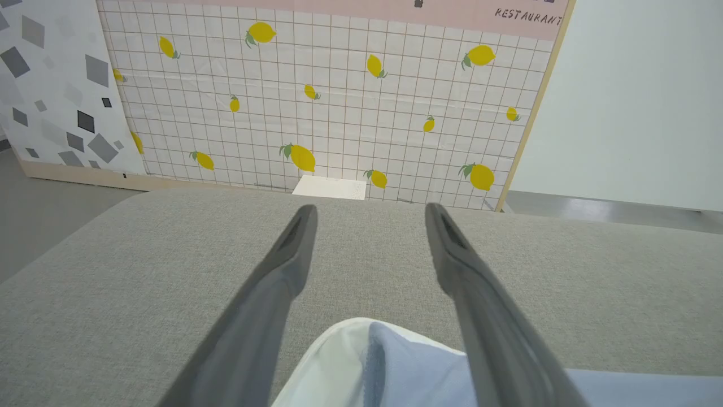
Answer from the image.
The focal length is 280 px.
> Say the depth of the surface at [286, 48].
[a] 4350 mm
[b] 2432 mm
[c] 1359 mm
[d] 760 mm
d
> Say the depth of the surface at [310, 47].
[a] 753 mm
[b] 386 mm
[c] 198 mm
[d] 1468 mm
a
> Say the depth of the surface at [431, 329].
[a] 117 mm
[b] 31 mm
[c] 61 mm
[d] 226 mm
d
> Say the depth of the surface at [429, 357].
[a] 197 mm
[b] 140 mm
a
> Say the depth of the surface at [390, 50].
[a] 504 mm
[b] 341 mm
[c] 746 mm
c
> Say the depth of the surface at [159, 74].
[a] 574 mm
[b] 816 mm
b
